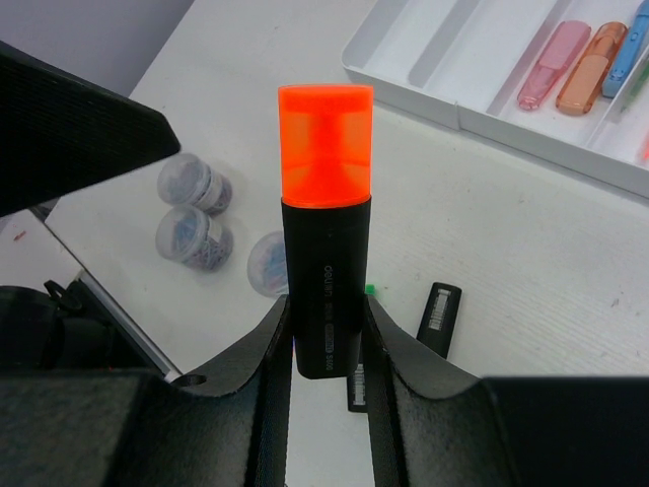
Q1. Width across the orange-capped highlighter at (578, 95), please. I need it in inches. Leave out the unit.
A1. 1.0

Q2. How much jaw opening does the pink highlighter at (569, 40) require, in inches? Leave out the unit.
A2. 1.0

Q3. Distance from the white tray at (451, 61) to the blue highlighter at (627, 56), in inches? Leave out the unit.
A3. 5.6

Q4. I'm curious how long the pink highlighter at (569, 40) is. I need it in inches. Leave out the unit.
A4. 3.4

